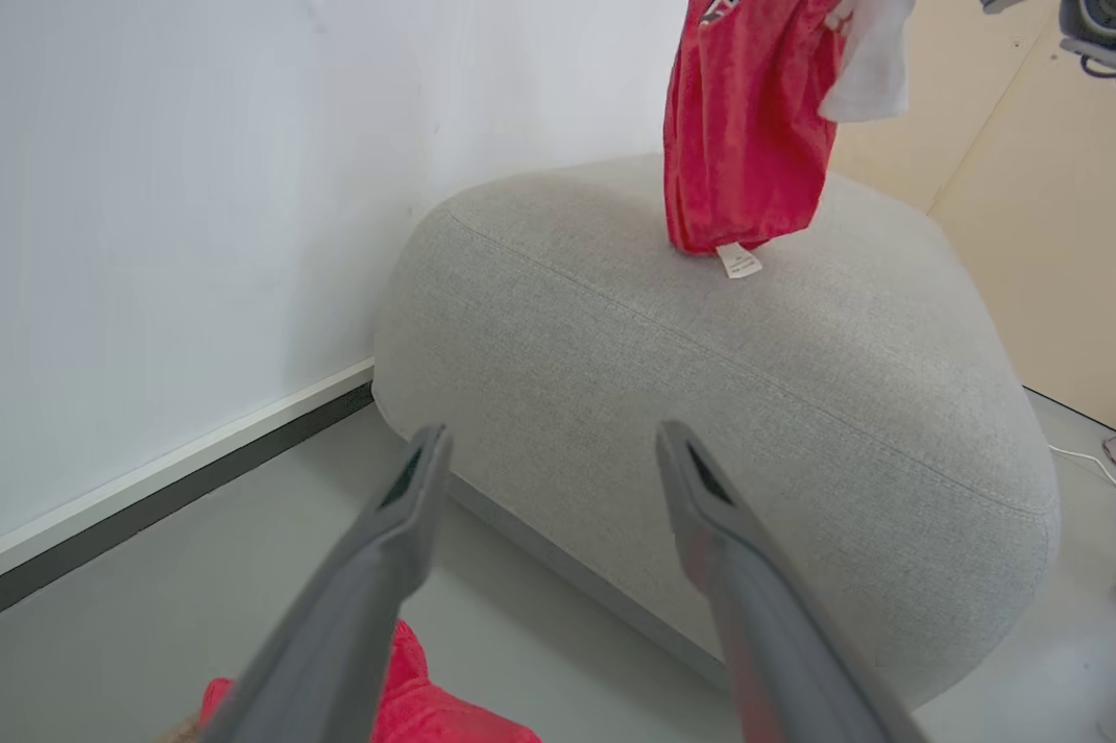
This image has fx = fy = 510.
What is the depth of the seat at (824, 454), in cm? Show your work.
Physical size ≈ 51.3 cm
Edge pixels: (455, 196), (1032, 599)
Apparent size = sqrt((1032 - 455)^2 + (599 - 196)^2) = 704 px
Distance = focal length * physical size / apparent size = 510 * 51.3 / 704 = 37.2 cm
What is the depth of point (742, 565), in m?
0.075
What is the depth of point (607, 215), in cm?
43.3
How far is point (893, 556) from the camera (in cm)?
31.7
